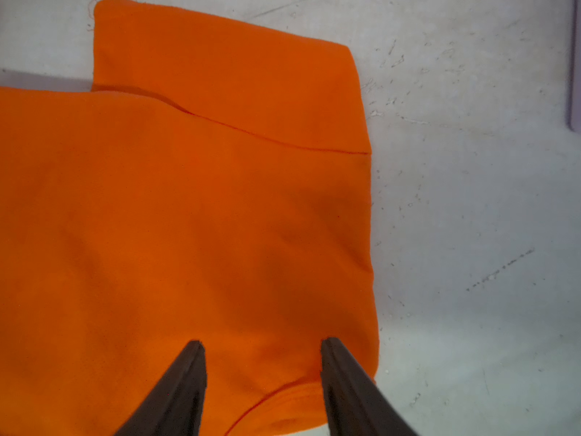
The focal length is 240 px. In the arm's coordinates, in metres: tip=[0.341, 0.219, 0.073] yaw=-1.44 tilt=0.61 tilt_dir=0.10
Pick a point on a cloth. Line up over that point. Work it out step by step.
Cloth: pixel (148, 214)
Where the gripper would land: (262, 323)
Gap right in the image: about -0.063 m
Gap up in the image: about 0.056 m
Image right, in the arm's axes = (cos(yaw), sin(yaw)) = (cos(-1.44), sin(-1.44)) = (0.130, -0.991)
Image up, in the arm's axes = (-sin(yaw), cos(yaw)) = (0.991, 0.130)
Move = gap right * image right + gap up * image up = -0.063 * (0.130, -0.991) + 0.056 * (0.991, 0.130) = (0.047, 0.070) m
Goal = tip + move = (0.341, 0.219) + (0.047, 0.070) = (0.388, 0.289) m
Length of the move = sqrt(0.047^2 + 0.070^2) = 0.084 m
Lined up before moving (within 0.02 m)? 0.084 >= 0.02, so no
